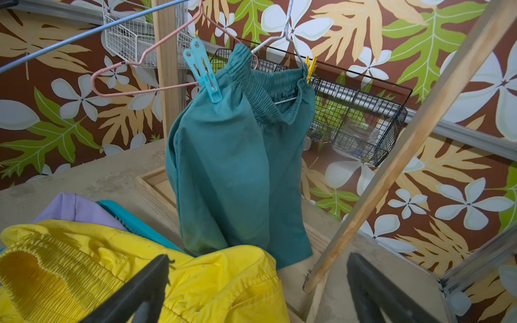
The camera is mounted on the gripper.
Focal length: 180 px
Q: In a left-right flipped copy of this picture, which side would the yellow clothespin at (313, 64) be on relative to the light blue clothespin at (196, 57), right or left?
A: Left
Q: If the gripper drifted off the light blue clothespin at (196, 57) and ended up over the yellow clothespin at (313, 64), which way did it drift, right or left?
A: Right
